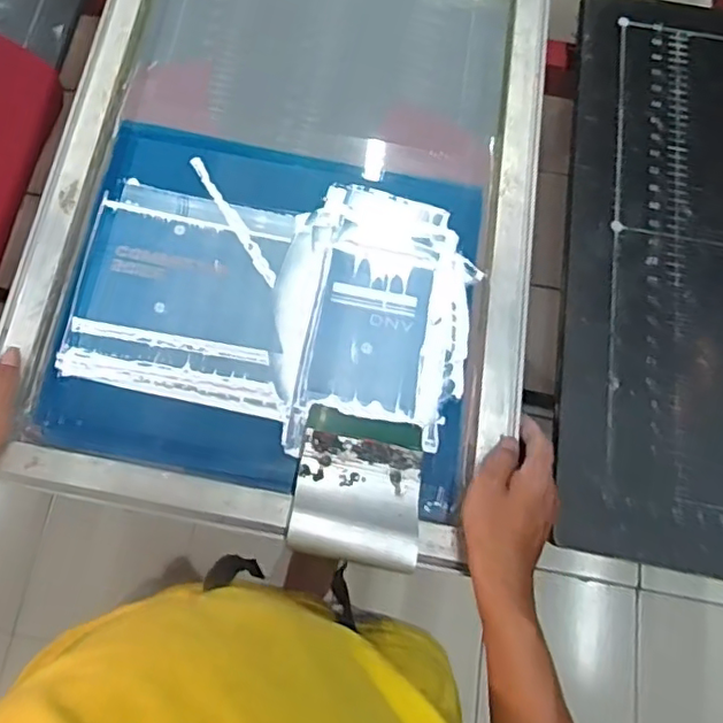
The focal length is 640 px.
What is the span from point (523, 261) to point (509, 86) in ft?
0.624

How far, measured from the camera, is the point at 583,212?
659 mm

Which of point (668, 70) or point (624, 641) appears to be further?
point (624, 641)

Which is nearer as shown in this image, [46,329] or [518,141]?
[46,329]

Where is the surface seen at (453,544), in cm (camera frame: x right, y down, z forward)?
(7.0, 14.2, 56.4)

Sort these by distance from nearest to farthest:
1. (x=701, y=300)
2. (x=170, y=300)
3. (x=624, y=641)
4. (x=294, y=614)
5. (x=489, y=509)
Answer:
(x=294, y=614) → (x=489, y=509) → (x=170, y=300) → (x=701, y=300) → (x=624, y=641)

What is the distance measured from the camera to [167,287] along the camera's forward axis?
1.937 feet

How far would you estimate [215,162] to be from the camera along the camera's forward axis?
0.615 meters

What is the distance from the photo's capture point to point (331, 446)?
0.561 meters

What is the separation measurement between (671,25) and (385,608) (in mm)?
1079

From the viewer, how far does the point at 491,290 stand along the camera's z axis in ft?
1.991

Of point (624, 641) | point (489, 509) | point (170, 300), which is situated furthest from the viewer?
point (624, 641)

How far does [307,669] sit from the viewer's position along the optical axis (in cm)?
39.1

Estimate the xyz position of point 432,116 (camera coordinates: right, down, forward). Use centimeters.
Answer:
(7.1, -25.6, 64.1)

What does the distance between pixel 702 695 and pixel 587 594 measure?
0.755ft

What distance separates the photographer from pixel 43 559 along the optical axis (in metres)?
1.271

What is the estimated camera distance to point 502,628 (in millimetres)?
502

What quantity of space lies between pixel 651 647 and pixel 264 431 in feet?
3.570

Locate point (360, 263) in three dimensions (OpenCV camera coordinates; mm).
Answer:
(-4, -99, 618)

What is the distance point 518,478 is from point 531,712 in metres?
0.149

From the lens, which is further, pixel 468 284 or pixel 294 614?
pixel 468 284

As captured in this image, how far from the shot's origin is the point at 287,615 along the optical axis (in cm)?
44.9

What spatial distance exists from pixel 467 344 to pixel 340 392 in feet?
0.416
